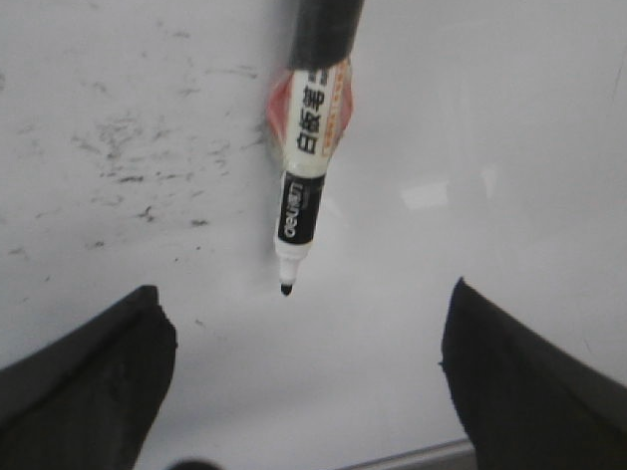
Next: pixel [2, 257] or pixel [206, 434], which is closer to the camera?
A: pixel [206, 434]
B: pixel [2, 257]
B
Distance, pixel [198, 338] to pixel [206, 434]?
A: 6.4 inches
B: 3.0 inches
B
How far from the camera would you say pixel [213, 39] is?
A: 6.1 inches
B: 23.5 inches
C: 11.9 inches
A
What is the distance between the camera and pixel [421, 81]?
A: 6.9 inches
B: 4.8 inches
A
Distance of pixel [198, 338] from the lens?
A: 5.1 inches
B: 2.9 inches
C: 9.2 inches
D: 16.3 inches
C
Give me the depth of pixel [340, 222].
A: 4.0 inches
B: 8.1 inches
B
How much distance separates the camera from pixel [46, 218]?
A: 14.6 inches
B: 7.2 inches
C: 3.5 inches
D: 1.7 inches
B
